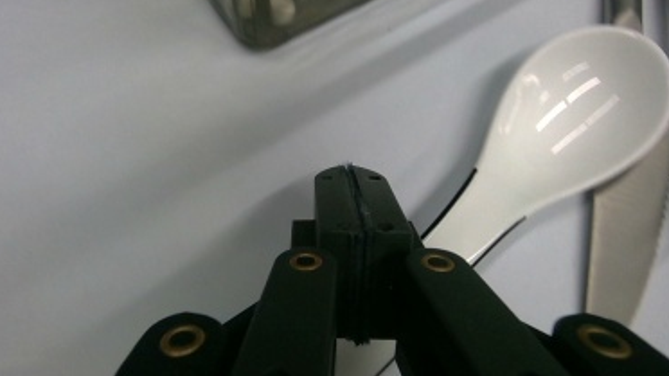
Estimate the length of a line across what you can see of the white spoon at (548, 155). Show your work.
Physical size ~ 3.9 cm
Endpoints: (508, 89), (572, 193)
Size in pixels = sqrt((572 - 508)**2 + (193 - 89)**2) = 122 px
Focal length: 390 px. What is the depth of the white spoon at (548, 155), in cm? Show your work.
Distance from the camera = focal length * physical size / size in pixels = 390 * 3.9 / 122 = 12.5 cm
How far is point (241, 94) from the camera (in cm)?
13.3
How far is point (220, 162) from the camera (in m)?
0.123
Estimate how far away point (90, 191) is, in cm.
11.8
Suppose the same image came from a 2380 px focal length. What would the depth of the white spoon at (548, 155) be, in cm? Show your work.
Distance from the camera = focal length * physical size / size in pixels = 2380 * 3.9 / 122 = 76.1 cm
